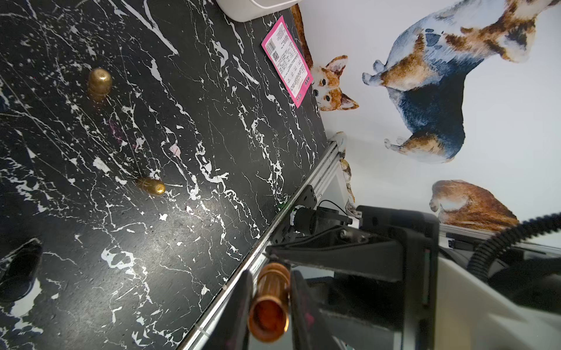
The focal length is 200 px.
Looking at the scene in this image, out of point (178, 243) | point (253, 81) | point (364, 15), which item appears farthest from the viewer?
point (364, 15)

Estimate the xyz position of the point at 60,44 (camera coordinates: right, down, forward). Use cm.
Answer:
(-23.8, -13.2, 21.7)

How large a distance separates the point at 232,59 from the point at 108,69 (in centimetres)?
19.7

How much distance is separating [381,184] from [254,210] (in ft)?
1.561

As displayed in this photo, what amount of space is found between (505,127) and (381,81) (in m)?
0.265

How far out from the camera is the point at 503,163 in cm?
44.4

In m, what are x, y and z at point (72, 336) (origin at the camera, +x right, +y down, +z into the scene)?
(-0.243, 0.187, 0.235)

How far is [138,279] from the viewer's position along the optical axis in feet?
0.925

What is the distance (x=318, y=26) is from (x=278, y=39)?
0.481 feet

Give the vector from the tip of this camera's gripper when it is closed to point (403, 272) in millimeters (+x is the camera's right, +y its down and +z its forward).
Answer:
(75, 5, 18)

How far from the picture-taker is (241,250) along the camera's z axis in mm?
412

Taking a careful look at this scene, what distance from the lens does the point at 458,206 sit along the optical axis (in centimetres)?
55.7

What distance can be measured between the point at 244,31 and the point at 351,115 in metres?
0.376

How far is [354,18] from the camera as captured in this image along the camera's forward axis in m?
0.464

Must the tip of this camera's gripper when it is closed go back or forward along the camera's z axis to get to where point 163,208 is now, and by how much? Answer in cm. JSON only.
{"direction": "forward", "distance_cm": 20.6}

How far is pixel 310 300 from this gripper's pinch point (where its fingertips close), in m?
0.026

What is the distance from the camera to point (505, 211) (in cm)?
49.4

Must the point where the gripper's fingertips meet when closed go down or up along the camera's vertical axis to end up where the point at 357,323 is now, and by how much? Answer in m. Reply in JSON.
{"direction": "down", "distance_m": 0.028}

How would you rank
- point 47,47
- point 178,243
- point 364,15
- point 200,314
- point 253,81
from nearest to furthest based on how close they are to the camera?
point 47,47
point 178,243
point 200,314
point 253,81
point 364,15

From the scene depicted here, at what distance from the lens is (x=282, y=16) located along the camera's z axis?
0.461 metres

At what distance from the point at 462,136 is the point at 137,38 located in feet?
2.200

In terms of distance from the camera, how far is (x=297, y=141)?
1.743 feet

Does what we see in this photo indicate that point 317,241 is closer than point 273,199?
Yes

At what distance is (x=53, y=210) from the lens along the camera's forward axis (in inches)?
8.66

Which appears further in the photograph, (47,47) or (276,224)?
(276,224)

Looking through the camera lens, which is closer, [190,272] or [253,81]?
[190,272]

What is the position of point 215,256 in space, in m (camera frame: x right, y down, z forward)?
(-0.110, 0.152, 0.369)
